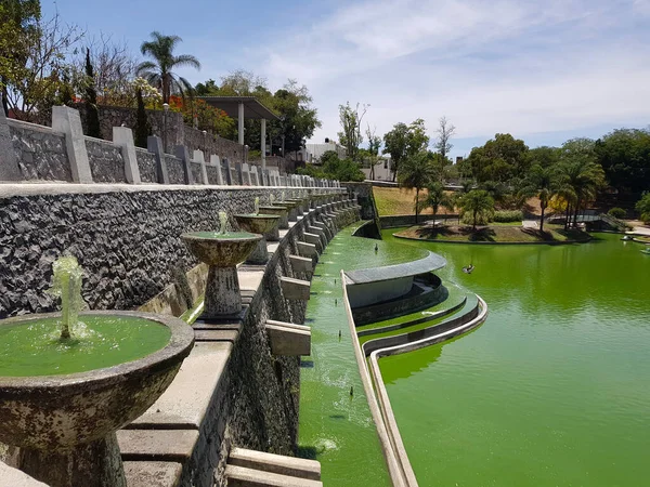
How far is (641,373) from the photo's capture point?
15234mm

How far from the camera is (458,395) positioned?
1320 cm

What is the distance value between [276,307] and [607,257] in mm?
38789

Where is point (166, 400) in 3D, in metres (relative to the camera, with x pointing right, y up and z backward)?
(-1.33, -1.32, -3.65)

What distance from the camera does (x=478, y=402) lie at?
12805mm

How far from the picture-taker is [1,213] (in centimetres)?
326

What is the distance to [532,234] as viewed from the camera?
4550 centimetres

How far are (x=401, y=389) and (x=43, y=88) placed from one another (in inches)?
768

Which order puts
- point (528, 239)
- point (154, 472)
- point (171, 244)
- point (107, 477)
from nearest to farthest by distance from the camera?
point (107, 477) → point (154, 472) → point (171, 244) → point (528, 239)

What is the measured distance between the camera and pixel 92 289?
14.6 ft

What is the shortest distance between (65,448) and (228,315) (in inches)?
141

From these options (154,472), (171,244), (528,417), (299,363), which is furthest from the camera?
(528,417)

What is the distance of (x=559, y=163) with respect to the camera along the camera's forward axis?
5116 cm

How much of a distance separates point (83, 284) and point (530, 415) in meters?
12.1

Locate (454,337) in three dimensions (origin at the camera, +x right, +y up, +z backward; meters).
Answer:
(5.28, -3.82, -17.75)

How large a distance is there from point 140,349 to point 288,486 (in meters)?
2.42

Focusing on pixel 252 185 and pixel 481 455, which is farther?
pixel 252 185

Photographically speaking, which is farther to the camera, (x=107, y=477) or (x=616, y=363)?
(x=616, y=363)

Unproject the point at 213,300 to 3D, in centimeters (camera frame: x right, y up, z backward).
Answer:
(-143, -73, -560)

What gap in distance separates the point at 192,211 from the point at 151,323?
533 centimetres

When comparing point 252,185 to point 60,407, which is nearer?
point 60,407

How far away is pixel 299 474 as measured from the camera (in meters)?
4.45

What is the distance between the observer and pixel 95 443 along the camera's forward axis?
2254 mm
